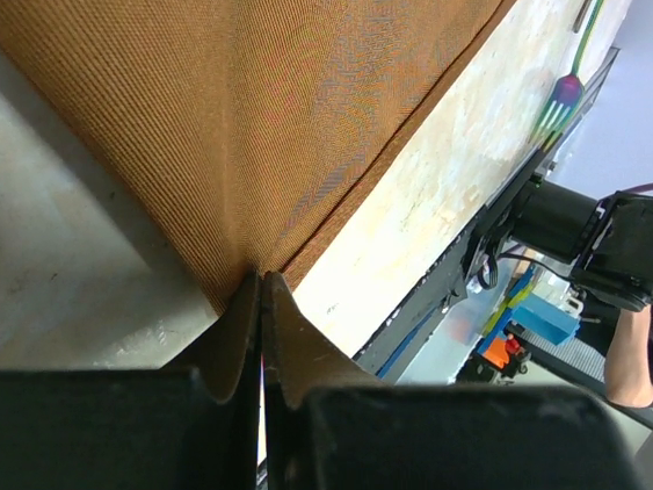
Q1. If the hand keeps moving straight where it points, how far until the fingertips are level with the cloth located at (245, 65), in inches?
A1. ~0.4 in.

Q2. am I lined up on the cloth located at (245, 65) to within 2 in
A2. Nope.

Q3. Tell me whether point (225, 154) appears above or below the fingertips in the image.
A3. Above.

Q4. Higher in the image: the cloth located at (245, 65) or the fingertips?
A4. The cloth located at (245, 65).

